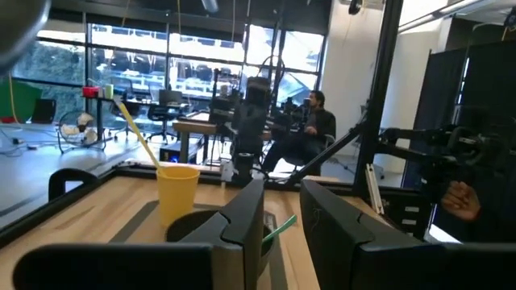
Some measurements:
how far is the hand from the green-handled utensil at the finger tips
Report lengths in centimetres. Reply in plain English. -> That's about 28.5 centimetres.
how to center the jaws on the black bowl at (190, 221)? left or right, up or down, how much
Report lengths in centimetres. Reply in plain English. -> The move is 12.1 centimetres to the left and 19.5 centimetres down.
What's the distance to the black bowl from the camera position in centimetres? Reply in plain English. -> It's 41.2 centimetres away.
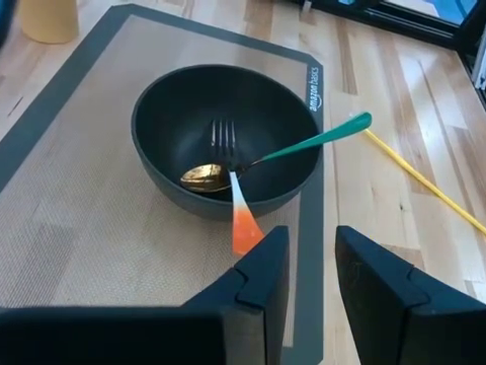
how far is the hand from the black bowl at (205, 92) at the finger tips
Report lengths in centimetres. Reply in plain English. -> That's about 24.5 centimetres.
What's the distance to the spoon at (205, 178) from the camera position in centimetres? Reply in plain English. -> It's 29.0 centimetres away.
